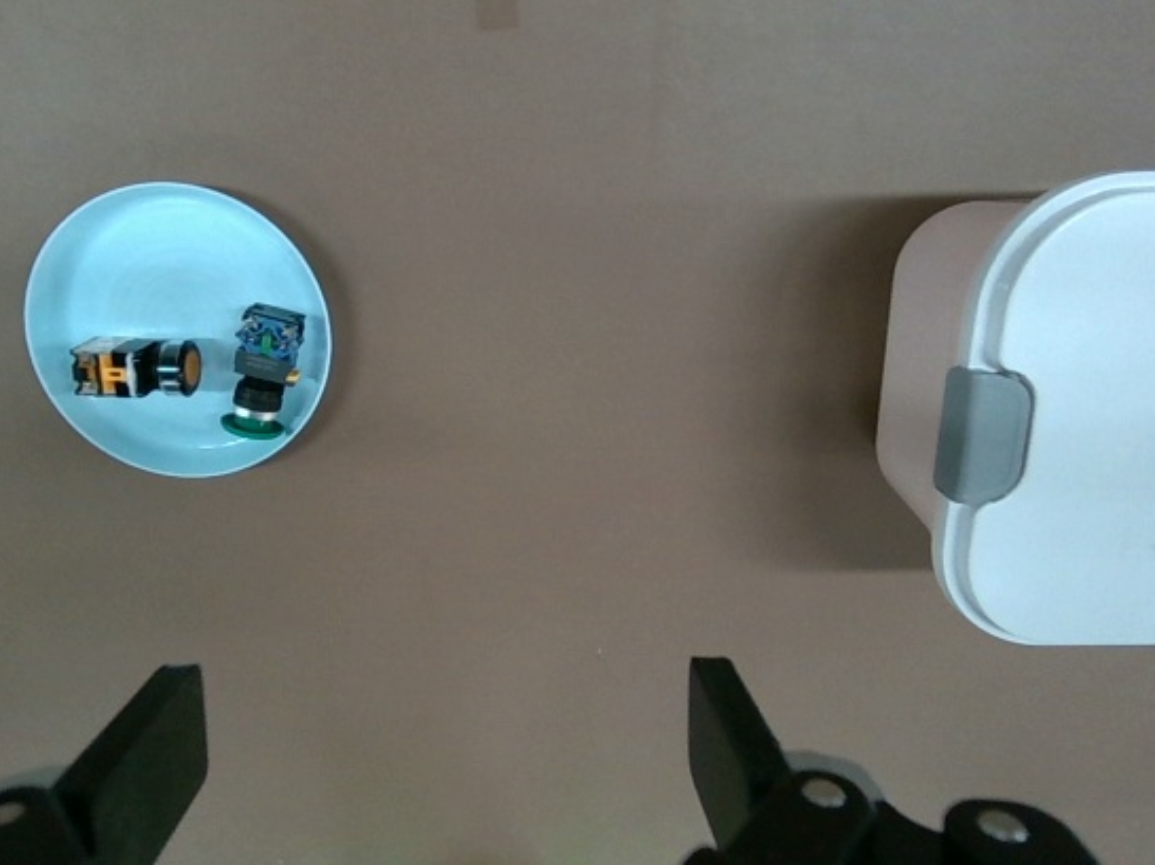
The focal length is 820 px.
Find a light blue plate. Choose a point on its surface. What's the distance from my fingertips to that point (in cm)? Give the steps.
Where the fingertips would meet: pixel (452, 676), depth: about 16.4 cm
Light blue plate: pixel (161, 261), depth: about 50.1 cm
Ahead = object depth - fingertip depth = 50.1 - 16.4 = 33.7 cm
Right of the fingertips: about -20.0 cm
Down from the fingertips: about -12.7 cm
Distance = sqrt(ahead^2 + right^2 + down^2) = sqrt(33.7^2 + (-20.0)^2 + (-12.7)^2) = 41.2 cm
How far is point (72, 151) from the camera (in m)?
0.484
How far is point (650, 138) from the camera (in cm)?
48.7
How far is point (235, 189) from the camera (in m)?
0.492
